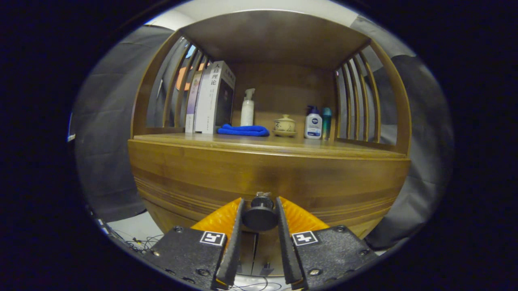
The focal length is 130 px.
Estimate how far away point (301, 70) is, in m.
0.43
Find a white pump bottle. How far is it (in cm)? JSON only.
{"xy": [247, 109], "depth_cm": 43.3}
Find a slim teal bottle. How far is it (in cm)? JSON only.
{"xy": [326, 112], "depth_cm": 43.0}
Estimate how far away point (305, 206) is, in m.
0.14
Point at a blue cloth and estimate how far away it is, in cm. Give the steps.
Location: (254, 130)
Edge pixels: (218, 129), (268, 131)
Apparent span = sqrt((268 - 218)^2 + (131 - 129)^2) = 50 px
True span ≈ 14.1 cm
Depth = focal length * true span / apparent span = 130 * 14.1 / 50 = 36.7 cm
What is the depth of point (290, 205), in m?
0.12
